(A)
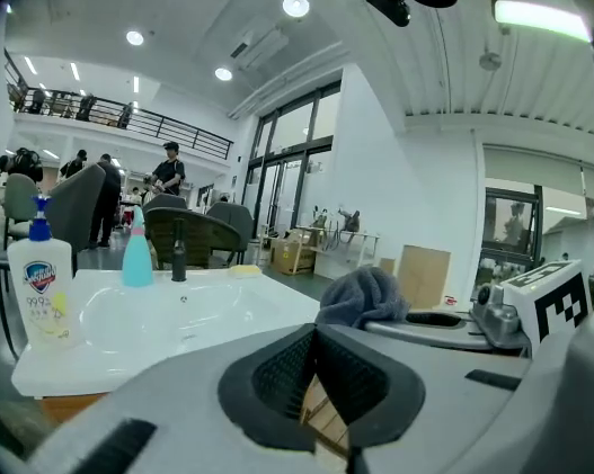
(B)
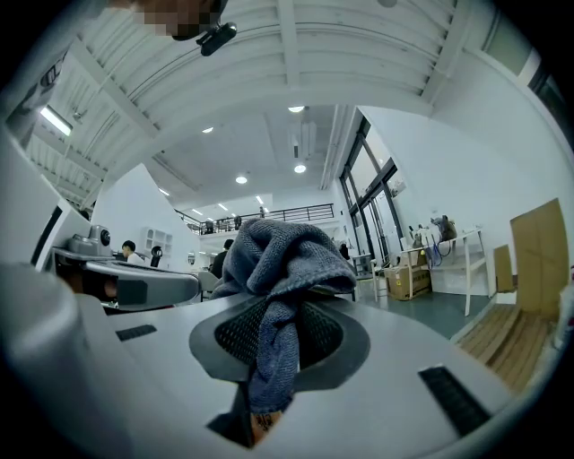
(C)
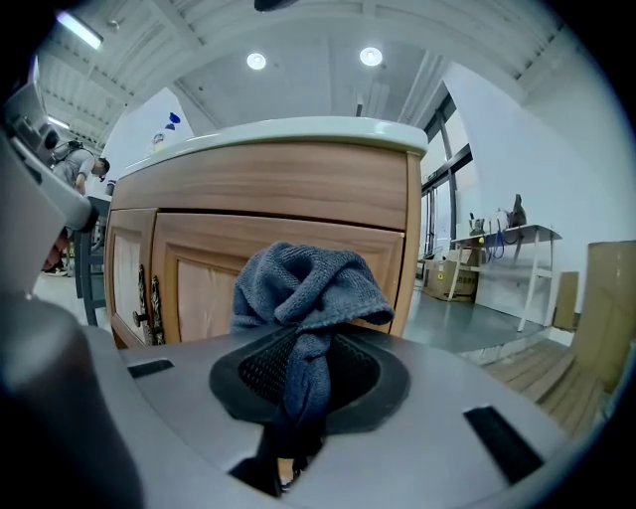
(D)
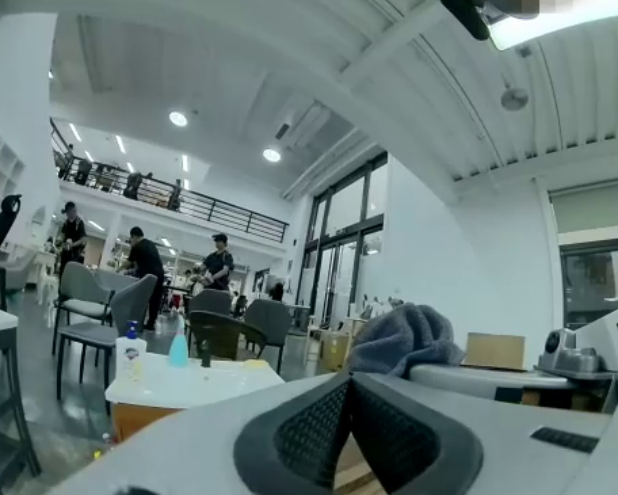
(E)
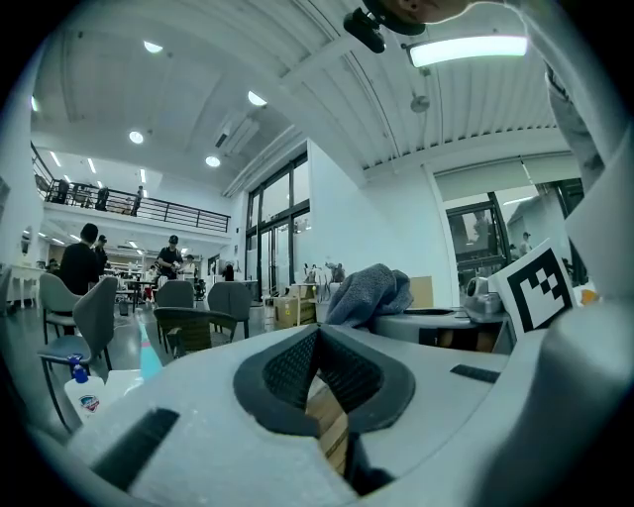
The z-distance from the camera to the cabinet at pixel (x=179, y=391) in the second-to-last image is 0.53 m.
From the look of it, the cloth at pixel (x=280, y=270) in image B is 0.09 m from the camera.
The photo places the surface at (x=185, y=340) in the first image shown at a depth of 0.24 m.
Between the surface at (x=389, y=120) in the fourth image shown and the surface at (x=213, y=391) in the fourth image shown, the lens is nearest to the surface at (x=213, y=391) in the fourth image shown.
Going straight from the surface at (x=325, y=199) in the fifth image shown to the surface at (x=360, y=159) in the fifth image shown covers 1.08 m.
